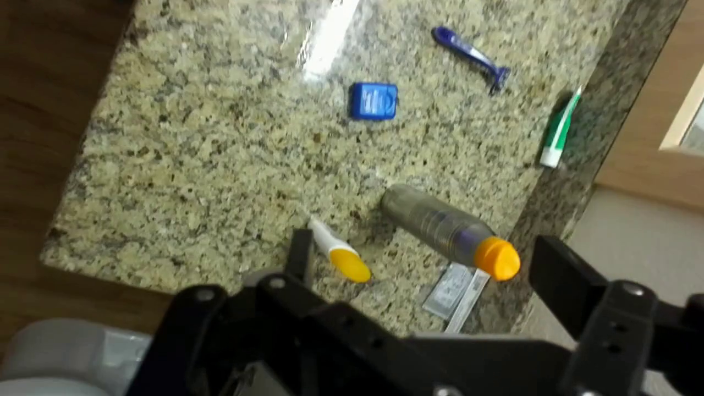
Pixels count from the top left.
Is the taller silver canister @ (450, 234)'s pixel column index in the image higher than the yellow-capped white bottle @ (336, 248)'s?
Answer:
yes
Starting at the taller silver canister @ (450, 234) in the picture, which direction, right or left, leads horizontally to the yellow-capped white bottle @ (336, 248)?
Answer:
left
